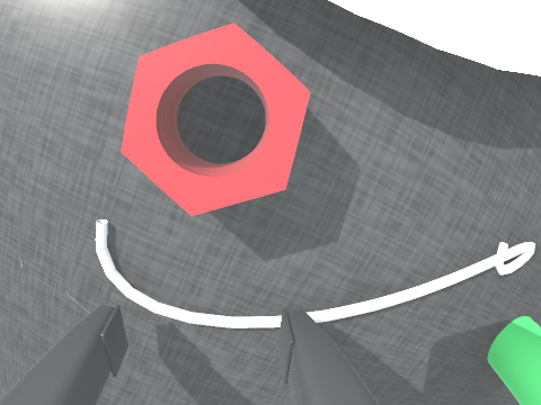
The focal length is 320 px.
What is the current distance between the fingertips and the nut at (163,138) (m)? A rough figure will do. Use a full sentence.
Distance from the claw tips to the nut at (163,138) is estimated at 0.06 m.
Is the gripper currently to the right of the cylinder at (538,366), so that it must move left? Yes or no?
no
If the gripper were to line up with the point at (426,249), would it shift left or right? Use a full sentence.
With the gripper as reference, the point at (426,249) sits to the right.
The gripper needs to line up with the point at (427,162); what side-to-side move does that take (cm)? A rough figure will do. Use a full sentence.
Relative to the jaws, the side-to-side position of the point at (427,162) is 7 cm right.
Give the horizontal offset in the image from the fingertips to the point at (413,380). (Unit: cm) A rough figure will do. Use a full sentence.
The sideways correction needed to align the end effector with the point at (413,380) is 9 cm right.
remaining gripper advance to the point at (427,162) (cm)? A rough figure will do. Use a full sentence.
The point at (427,162) lies ahead of the gripper tips, along the gripper axis, by 1 cm.
